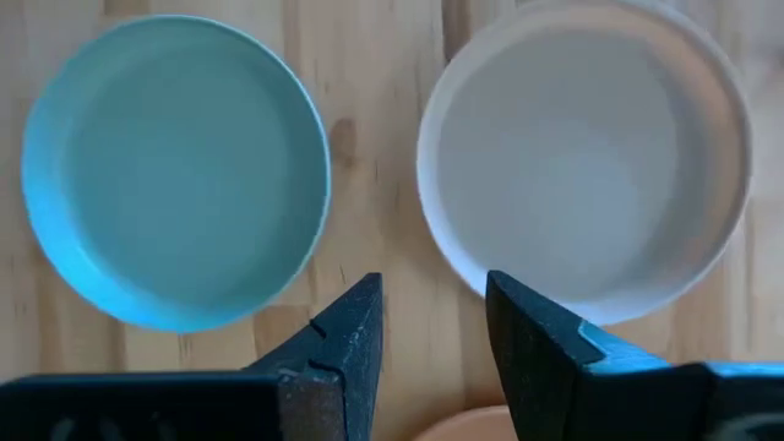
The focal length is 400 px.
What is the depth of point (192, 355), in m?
0.26
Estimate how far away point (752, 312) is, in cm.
24.2
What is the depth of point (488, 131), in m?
0.24
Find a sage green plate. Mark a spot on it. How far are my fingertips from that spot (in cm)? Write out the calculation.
Where the fingertips would meet: pixel (438, 289), depth ≈ 10.9 cm
Sage green plate: pixel (175, 158), depth ≈ 25.0 cm
Forward = object depth - fingertip depth = 25.0 - 10.9 = 14.1 cm
Right of the fingertips ≈ -15.2 cm
Down from the fingertips ≈ -5.8 cm
Straight-line distance = sqrt(forward^2 + right^2 + down^2) = sqrt(14.1^2 + (-15.2)^2 + (-5.8)^2) = 21.5 cm
